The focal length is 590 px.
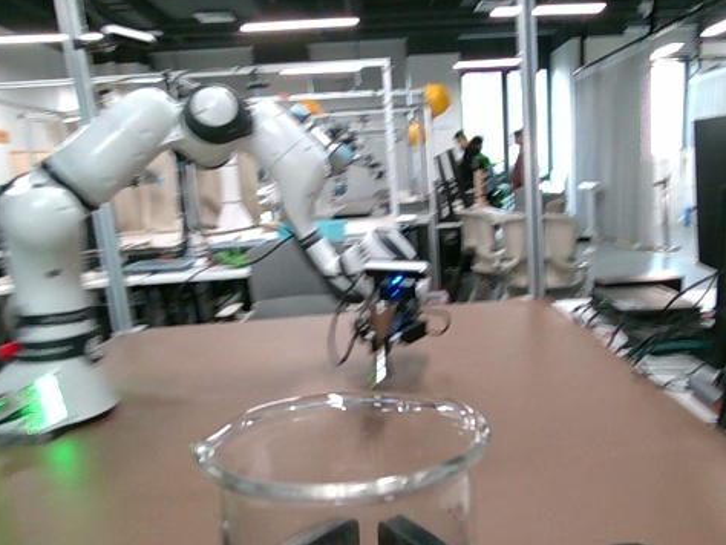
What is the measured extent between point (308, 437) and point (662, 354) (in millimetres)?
1164

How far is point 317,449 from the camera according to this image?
12.3 centimetres

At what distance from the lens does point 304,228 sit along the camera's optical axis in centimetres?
113.8

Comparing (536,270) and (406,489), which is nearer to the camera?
(406,489)

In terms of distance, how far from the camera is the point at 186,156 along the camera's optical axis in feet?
3.781

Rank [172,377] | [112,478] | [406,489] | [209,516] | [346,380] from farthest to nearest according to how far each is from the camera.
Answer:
[172,377], [346,380], [112,478], [209,516], [406,489]

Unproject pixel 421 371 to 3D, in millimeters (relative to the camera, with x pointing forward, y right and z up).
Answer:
(1141, 116, -192)

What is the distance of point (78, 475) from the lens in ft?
2.742

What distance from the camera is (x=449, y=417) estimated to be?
4.76 inches

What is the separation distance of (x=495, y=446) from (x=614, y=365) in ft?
1.331

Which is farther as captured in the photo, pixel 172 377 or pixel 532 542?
pixel 172 377

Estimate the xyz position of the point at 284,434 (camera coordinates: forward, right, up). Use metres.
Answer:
(0.121, -0.016, -0.033)

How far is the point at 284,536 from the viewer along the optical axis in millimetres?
92

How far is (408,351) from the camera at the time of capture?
128.1 centimetres

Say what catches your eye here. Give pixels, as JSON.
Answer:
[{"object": "beaker", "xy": [340, 469]}]

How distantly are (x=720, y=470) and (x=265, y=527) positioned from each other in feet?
2.504

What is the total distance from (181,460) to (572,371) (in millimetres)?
686

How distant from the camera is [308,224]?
3.742 feet
